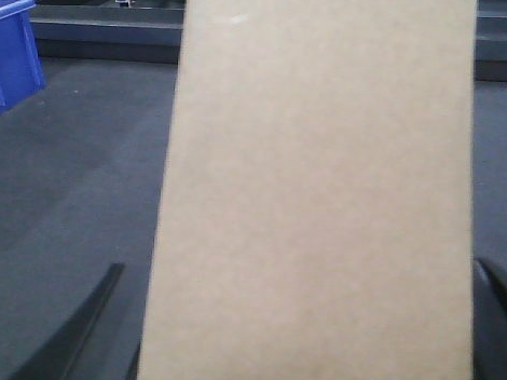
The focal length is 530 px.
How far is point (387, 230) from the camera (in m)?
0.083
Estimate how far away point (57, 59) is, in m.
1.206
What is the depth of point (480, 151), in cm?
77.3
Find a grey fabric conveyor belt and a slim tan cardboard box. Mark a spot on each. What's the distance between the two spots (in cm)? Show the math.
Grey fabric conveyor belt: at (43, 221), depth: about 67.6 cm
Slim tan cardboard box: at (314, 157), depth: about 8.4 cm
Difference across the image: about 32.9 cm
Depth difference = 67.6 - 8.4 = 59.2 cm
Distance = sqrt(difference across the image^2 + depth difference^2) = sqrt(32.9^2 + 59.2^2) = 67.7 cm
